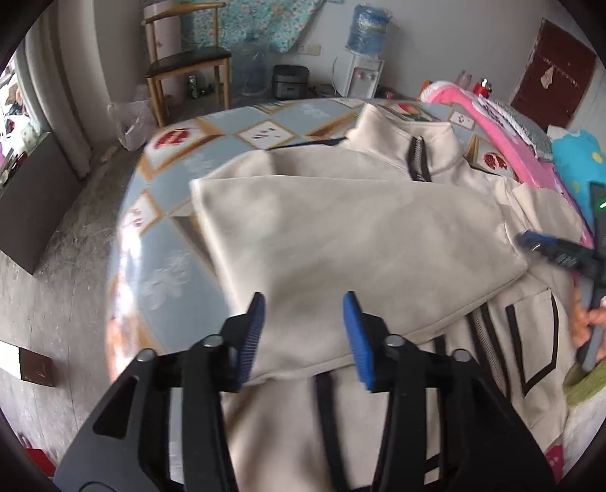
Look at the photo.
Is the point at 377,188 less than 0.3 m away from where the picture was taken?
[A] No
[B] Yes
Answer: B
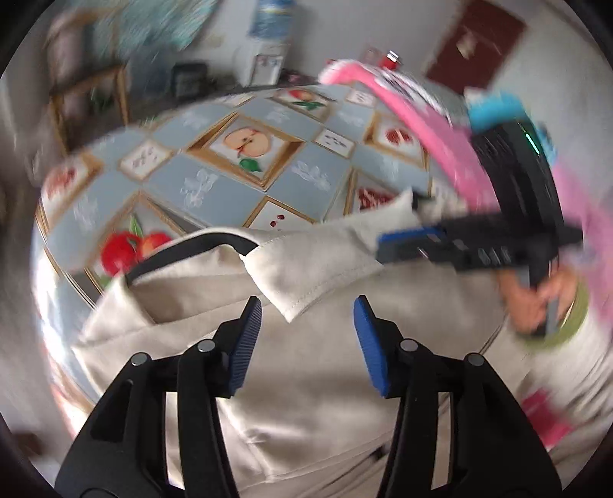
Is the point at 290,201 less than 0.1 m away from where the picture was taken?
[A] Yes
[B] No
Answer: B
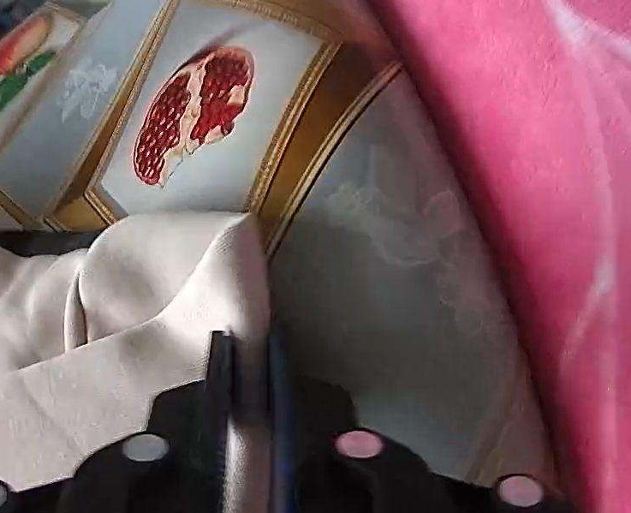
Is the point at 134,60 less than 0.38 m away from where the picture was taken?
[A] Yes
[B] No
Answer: A
